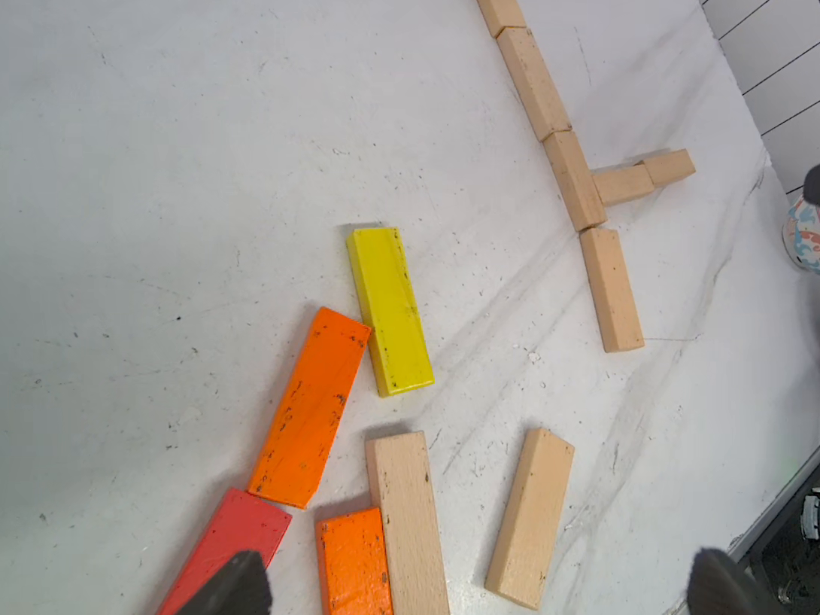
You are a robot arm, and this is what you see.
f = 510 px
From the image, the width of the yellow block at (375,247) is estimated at 31 millimeters.
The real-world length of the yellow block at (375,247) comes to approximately 88 millimeters.
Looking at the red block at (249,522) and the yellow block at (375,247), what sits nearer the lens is the red block.
